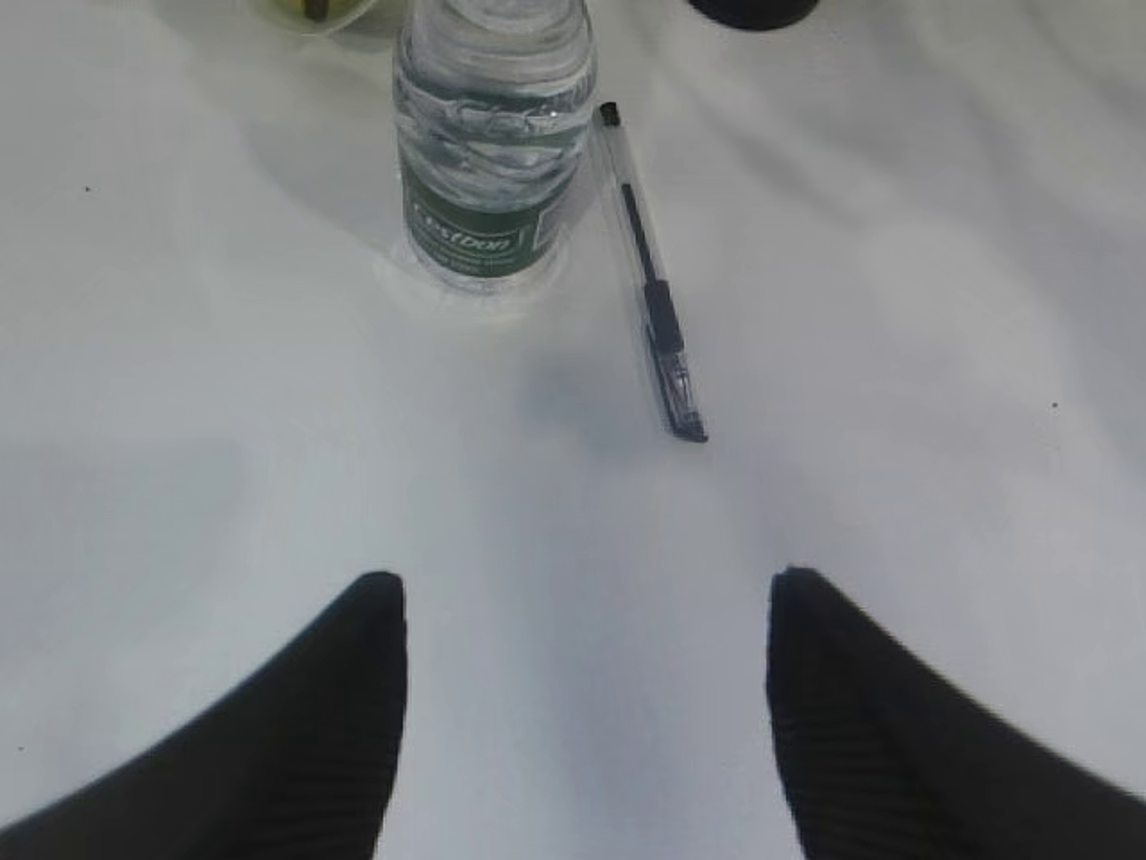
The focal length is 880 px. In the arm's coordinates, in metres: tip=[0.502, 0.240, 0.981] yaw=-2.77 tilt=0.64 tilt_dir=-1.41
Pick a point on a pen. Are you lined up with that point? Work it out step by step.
Pen: at (663, 326)
Where the gripper would land if lowered straight down: (491, 634)
Gap right in the picture ≈ 0.065 m
Gap up in the picture ≈ 0.120 m
Picture right, in the arm's axes = (cos(yaw), sin(yaw)) = (cos(-2.77), sin(-2.77)) = (-0.932, -0.363)
Picture up, in the arm's axes = (-sin(yaw), cos(yaw)) = (0.363, -0.932)
Move = gap right × picture right + gap up × picture up = 0.065 × (-0.932, -0.363) + 0.120 × (0.363, -0.932) = (-0.017, -0.135) m
Target = tip + move = (0.502, 0.240) + (-0.017, -0.135) = (0.485, 0.105) m
Distance to move = √((-0.017)² + (-0.135)²) = 0.136 m
Lined up (within 0.02 m)? 0.136 ≥ 0.02, so no
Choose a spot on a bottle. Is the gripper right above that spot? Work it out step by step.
Bottle: at (495, 76)
Where the gripper would land if lowered straight down: (491, 634)
Gap right in the picture ≈ -0.011 m
Gap up in the picture ≈ 0.142 m
Picture right, in the arm's axes = (cos(yaw), sin(yaw)) = (cos(-2.77), sin(-2.77)) = (-0.932, -0.363)
Picture up, in the arm's axes = (-sin(yaw), cos(yaw)) = (0.363, -0.932)
Move = gap right × picture right + gap up × picture up = -0.011 × (-0.932, -0.363) + 0.142 × (0.363, -0.932) = (0.062, -0.128) m
Target = tip + move = (0.502, 0.240) + (0.062, -0.128) = (0.564, 0.112) m
Distance to move = √(0.062² + (-0.128)²) = 0.142 m
Lined up (within 0.02 m)? 0.142 ≥ 0.02, so no
